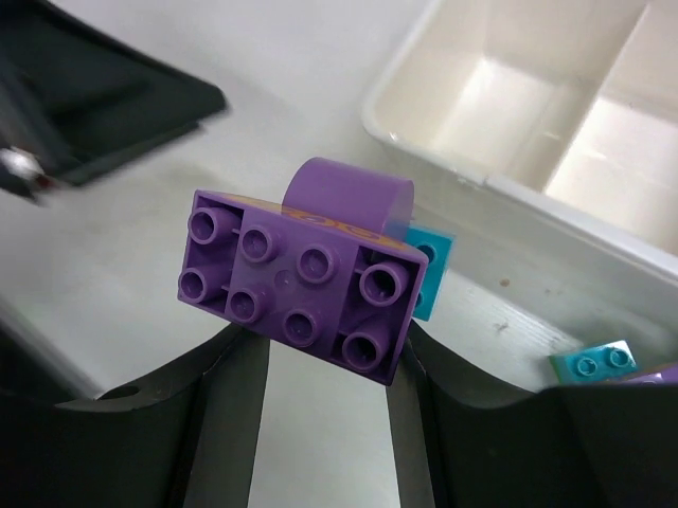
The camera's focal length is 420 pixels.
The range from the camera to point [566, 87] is 27.6 centimetres.
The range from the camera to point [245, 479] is 11.0 centimetres.
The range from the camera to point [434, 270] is 14.9 centimetres.
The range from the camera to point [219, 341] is 10.7 centimetres.
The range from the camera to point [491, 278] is 26.0 centimetres.
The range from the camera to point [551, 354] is 24.3 centimetres.
